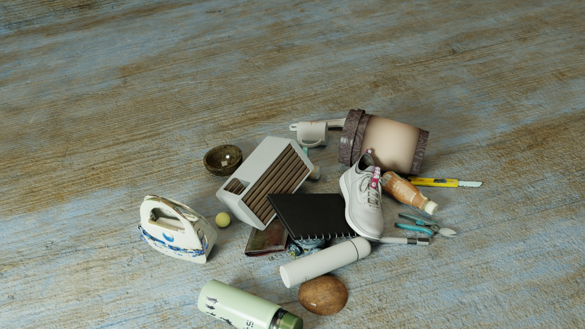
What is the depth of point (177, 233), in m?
0.990
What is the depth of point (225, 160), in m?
1.280
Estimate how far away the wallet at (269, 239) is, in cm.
106.9
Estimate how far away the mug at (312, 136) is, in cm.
134.3
